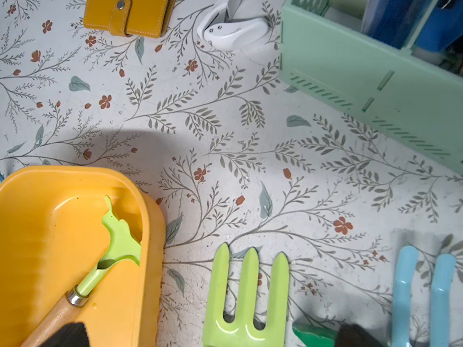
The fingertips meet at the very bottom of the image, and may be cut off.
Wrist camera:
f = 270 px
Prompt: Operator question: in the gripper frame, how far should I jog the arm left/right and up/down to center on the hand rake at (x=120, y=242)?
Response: left 10.0 cm, down 8.1 cm

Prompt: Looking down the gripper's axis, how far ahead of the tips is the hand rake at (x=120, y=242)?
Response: 15.7 cm

